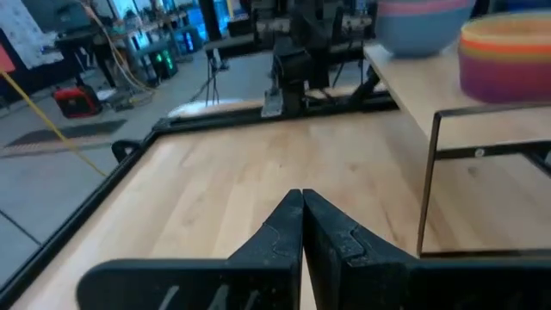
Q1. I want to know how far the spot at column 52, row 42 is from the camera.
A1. Its depth is about 343.6 centimeters.

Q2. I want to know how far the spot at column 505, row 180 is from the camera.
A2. Its depth is about 39.3 centimeters.

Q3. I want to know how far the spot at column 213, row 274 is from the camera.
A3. Its depth is about 3.5 centimeters.

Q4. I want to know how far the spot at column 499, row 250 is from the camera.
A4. Its depth is about 30.7 centimeters.

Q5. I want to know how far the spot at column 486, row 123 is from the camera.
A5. Its depth is about 25.6 centimeters.

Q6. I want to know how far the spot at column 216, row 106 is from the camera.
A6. Its depth is about 80.2 centimeters.

